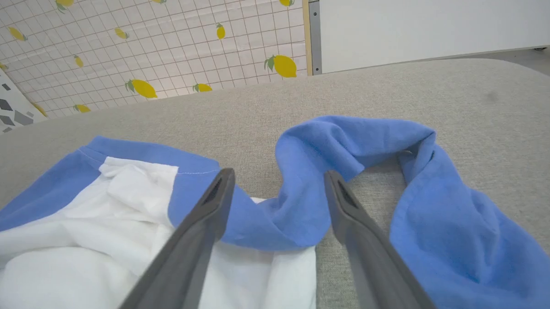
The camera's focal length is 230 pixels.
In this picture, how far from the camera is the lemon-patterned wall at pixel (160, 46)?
The camera is 79.7 cm from the lemon-patterned wall at pixel (160, 46).
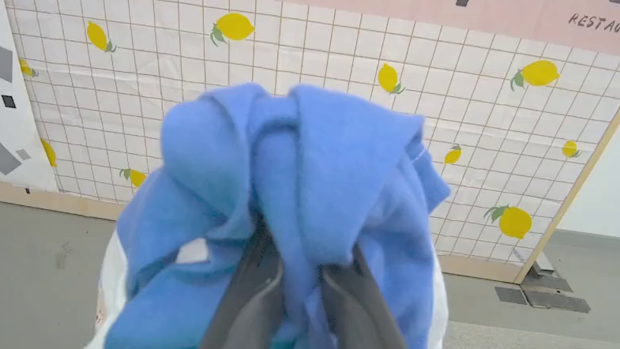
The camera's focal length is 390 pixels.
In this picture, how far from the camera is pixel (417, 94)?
The camera is 78.1 cm from pixel (417, 94).
